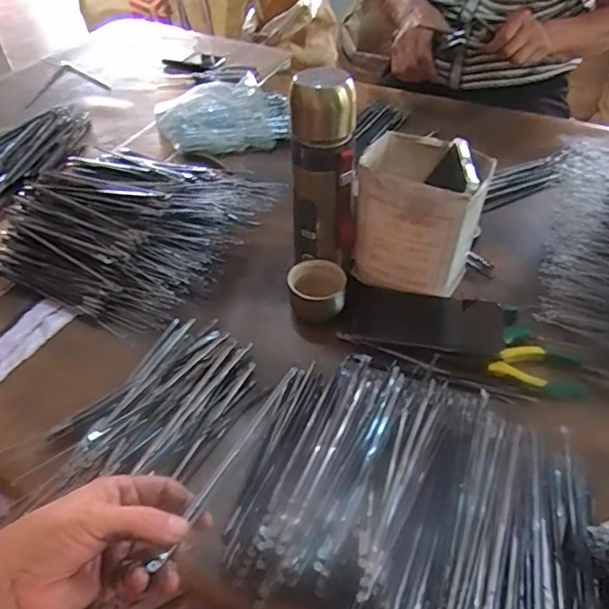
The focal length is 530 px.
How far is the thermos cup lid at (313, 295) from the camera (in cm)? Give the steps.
Endpoints: (316, 259), (316, 322)
Real size: about 7.2 cm
Size in the image = 322 - 259 = 63 px
Depth = focal length * real size / size in the image = 530 * 7.2 / 63 = 60.6 cm
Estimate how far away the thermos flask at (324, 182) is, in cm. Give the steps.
Endpoints: (322, 67), (322, 260)
Real size: about 20.3 cm
Size in the image = 260 - 67 = 193 px
Depth = focal length * real size / size in the image = 530 * 20.3 / 193 = 55.7 cm
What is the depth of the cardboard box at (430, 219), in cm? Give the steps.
Endpoints: (432, 138), (402, 291)
Real size: about 17.4 cm
Size in the image = sqrt((432 - 402)^2 + (291 - 138)^2) = 156 px
Depth = focal length * real size / size in the image = 530 * 17.4 / 156 = 59.1 cm
